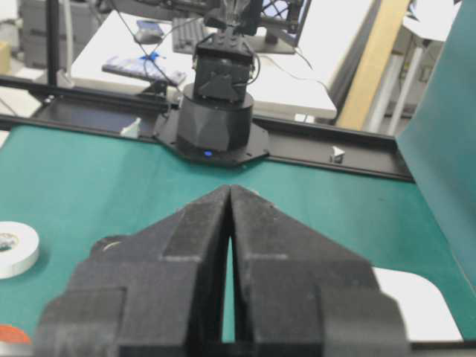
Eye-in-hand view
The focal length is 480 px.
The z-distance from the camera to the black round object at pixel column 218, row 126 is 76.4 centimetres.
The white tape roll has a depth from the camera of 52.7 centimetres.
